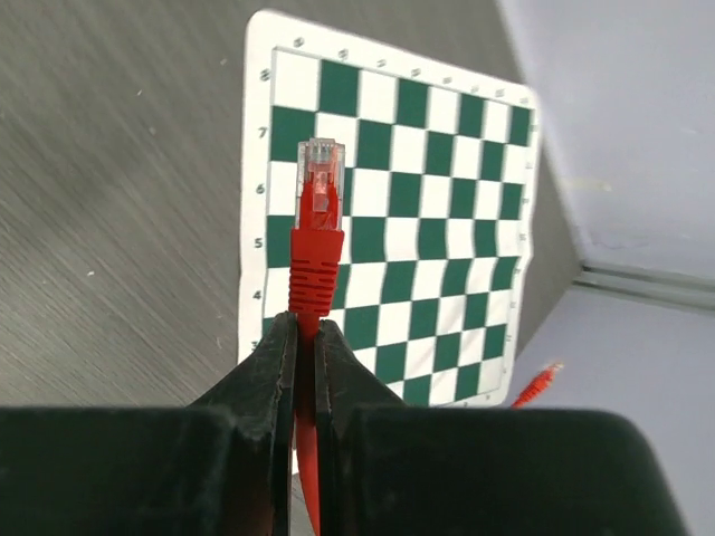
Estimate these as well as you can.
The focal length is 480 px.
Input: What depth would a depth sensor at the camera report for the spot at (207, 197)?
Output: ~30.6 cm
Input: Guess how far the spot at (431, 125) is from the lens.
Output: ~42.1 cm
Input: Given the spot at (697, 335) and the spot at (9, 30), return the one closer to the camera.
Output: The spot at (9, 30)
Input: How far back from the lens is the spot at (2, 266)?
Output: ~23.9 cm
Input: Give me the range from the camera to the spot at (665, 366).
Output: ~52.3 cm
